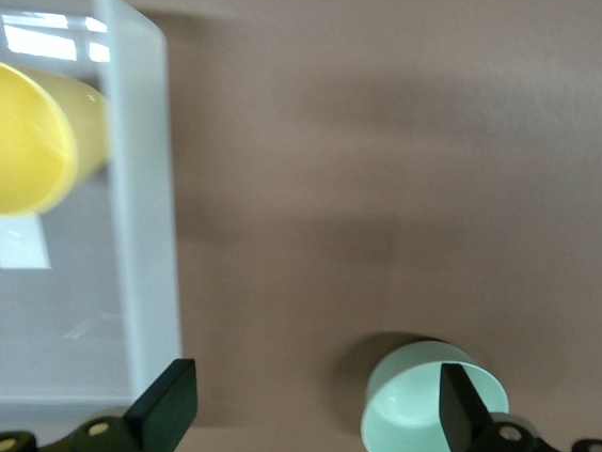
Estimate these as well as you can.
To drag the small white label at <22, 237> away from the centre of the photo, which way should it be pulled, left or right?
A) left
B) right
Answer: A
To drag the yellow cup at <53, 134> toward the centre of the photo, which way should it be pulled, left or right?
A) left
B) right
Answer: B
To put the yellow cup at <53, 134> at the image centre by sliding the object itself, should it move right or left?
A) right
B) left
Answer: A
